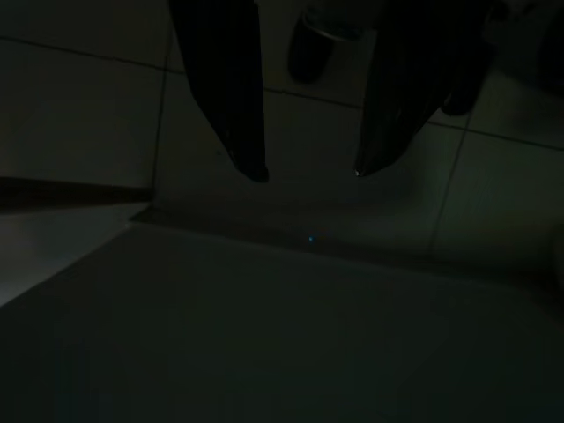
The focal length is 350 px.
Comparing the point at x=133, y=216 with the point at x=224, y=137, the nearer to the camera is the point at x=224, y=137.
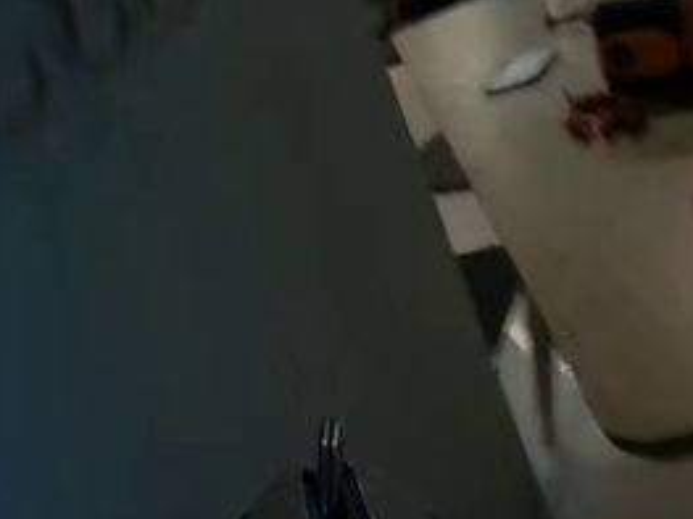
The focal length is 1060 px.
Comparing the point at x=143, y=69 with the point at x=599, y=159, the nearer to the camera is the point at x=143, y=69.
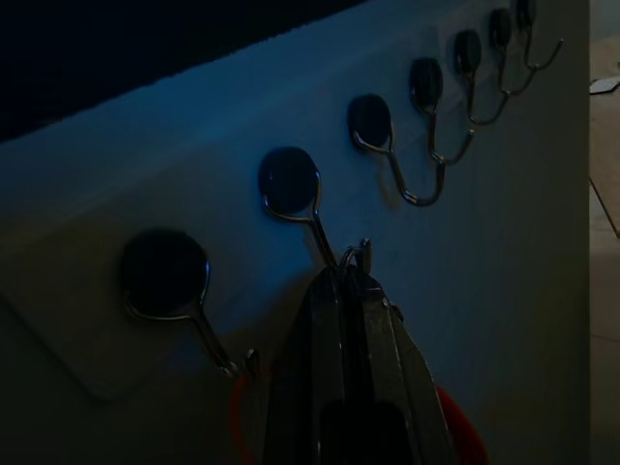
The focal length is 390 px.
Comparing the point at x=390, y=383 with the point at x=349, y=254, the nearer to the camera is the point at x=390, y=383.
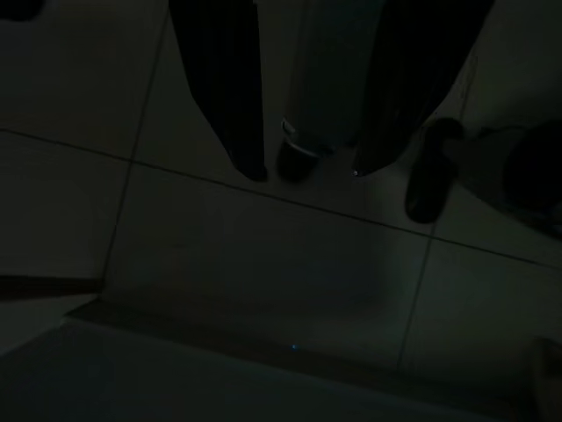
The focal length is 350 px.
Comparing the point at x=362, y=153 with the point at x=134, y=112, the nearer to the camera is the point at x=362, y=153.
